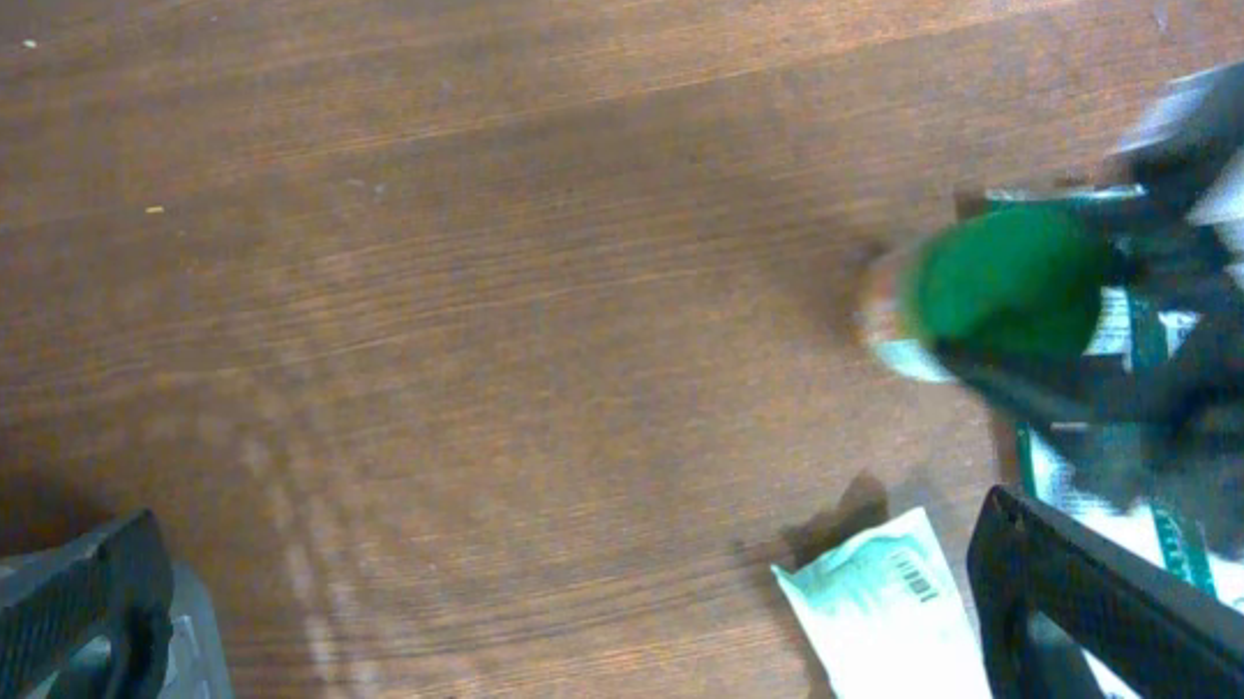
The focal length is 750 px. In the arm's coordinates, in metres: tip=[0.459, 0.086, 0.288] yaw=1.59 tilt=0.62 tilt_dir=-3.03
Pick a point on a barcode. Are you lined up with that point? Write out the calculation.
Barcode: pixel (910, 573)
Spot straight below the gripper: (584, 441)
Error right in the image ≈ 0.151 m
Error up in the image ≈ -0.057 m
Image right, in the arm's axes = (cos(yaw), sin(yaw)) = (cos(1.59), sin(1.59)) = (-0.019, 1.000)
Image up, in the arm's axes = (-sin(yaw), cos(yaw)) = (-1.000, -0.019)
Move = error right · image right + error up · image up = 0.151 · (-0.019, 1.000) + (-0.057) · (-1.000, -0.019) = (0.054, 0.152) m
Target = tip + move = (0.459, 0.086) + (0.054, 0.152) = (0.513, 0.238) m
Distance to move = √(0.054² + 0.152²) = 0.161 m
Lined up (within 0.02 m)? 0.161 ≥ 0.02, so no
